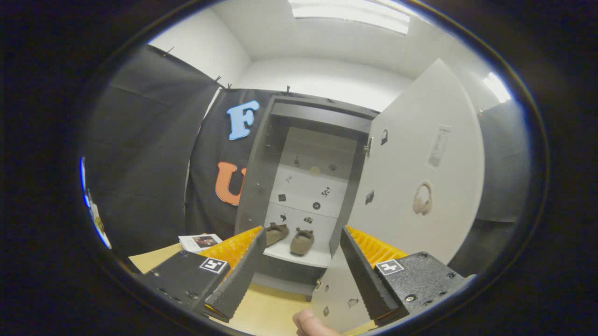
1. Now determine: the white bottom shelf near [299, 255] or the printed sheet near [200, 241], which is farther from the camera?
printed sheet
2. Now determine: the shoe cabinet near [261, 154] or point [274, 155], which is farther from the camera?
point [274, 155]
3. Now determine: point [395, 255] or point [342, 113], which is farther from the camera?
point [342, 113]
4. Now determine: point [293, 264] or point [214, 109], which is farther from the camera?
point [214, 109]
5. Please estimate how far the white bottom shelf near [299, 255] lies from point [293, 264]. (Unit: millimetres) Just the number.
259
